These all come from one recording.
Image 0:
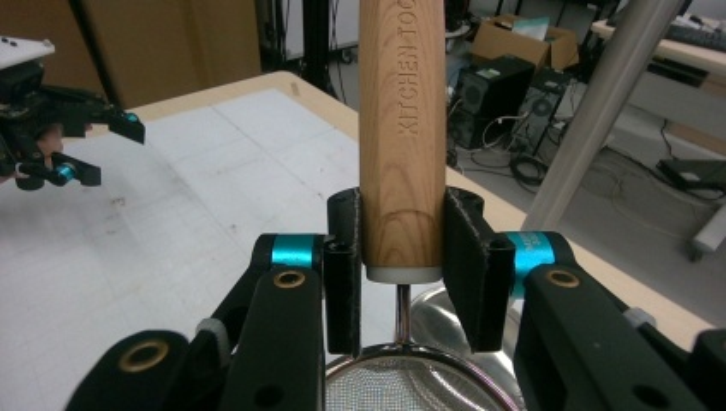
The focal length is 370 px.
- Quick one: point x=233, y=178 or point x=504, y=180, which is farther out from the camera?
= point x=504, y=180
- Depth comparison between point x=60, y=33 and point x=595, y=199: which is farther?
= point x=595, y=199
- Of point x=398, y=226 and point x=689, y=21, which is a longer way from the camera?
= point x=689, y=21
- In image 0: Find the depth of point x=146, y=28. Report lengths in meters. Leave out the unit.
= 1.5
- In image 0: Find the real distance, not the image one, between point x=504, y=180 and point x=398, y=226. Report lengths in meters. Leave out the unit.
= 1.7
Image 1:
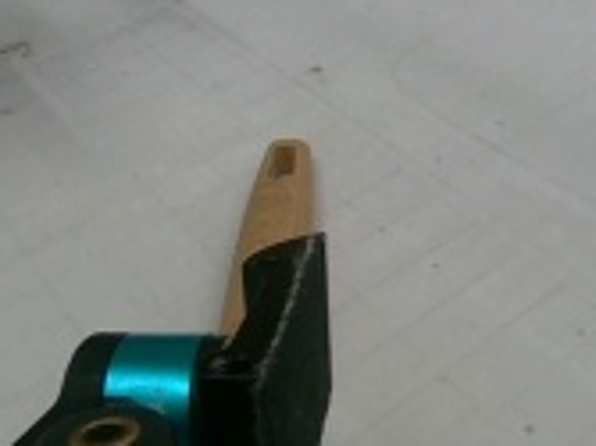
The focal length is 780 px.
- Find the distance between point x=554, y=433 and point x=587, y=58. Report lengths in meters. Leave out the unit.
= 0.2
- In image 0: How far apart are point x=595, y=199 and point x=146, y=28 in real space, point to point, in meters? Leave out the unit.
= 2.0
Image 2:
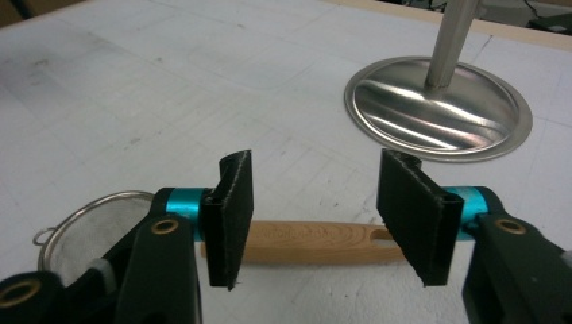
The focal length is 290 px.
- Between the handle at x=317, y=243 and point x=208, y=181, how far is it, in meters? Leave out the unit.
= 0.1
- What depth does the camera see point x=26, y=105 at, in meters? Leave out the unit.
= 0.3
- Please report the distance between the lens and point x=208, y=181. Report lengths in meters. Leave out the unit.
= 0.2
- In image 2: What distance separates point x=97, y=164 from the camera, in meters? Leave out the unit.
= 0.2
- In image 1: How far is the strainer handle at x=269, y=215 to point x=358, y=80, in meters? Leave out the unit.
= 0.1
